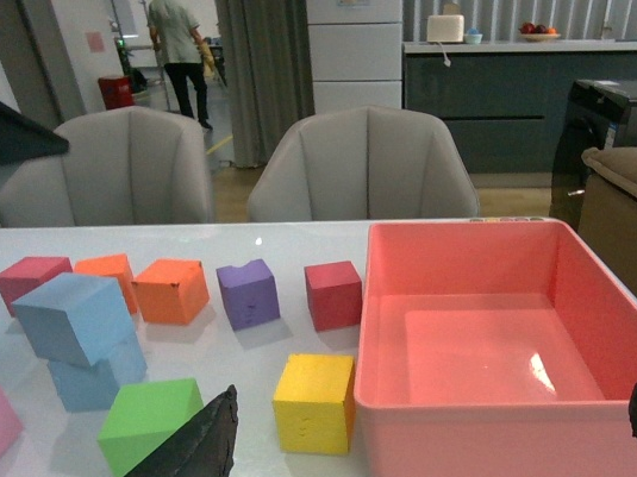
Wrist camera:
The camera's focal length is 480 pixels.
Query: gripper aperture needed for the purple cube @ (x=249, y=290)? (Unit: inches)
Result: 2.4 inches.
